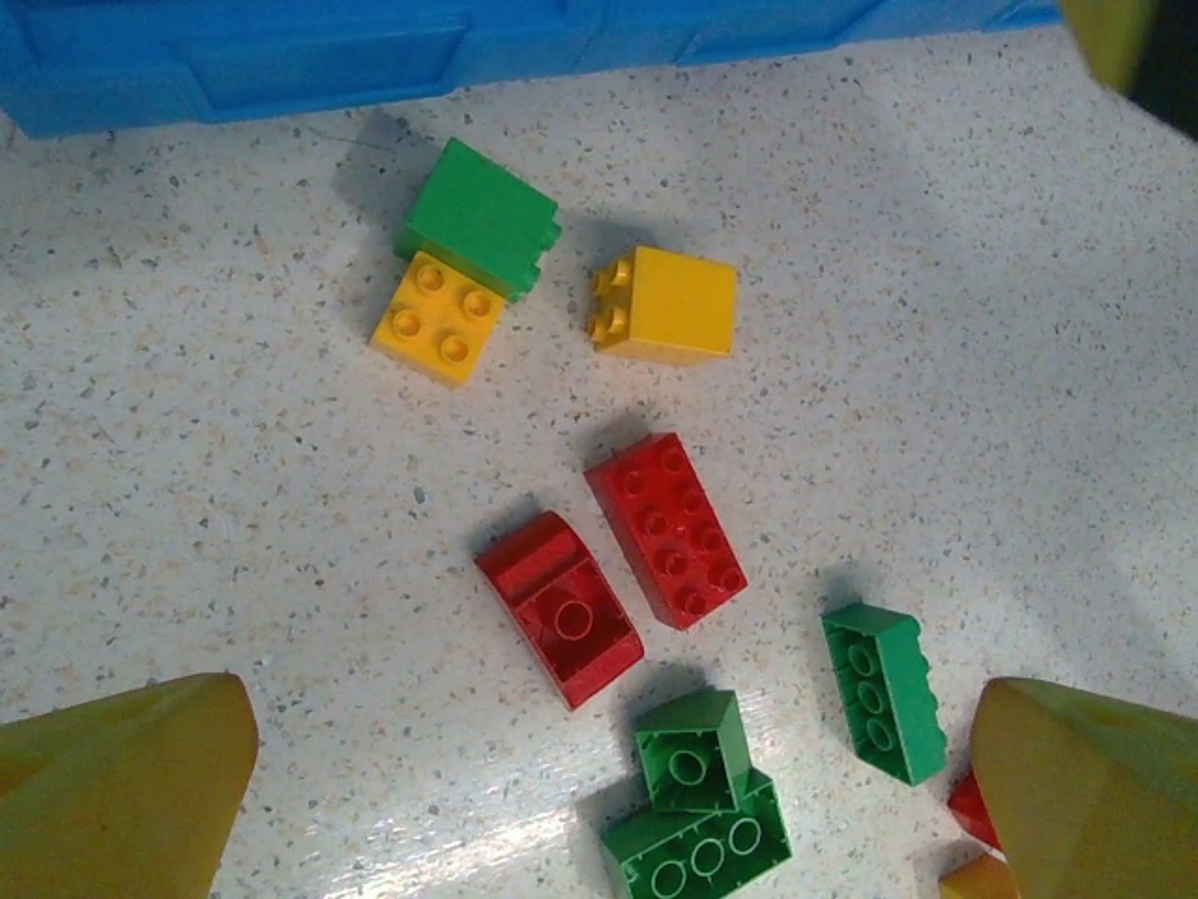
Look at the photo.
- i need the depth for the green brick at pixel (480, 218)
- around 22.0 cm
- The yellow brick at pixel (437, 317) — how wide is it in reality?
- around 3.1 cm
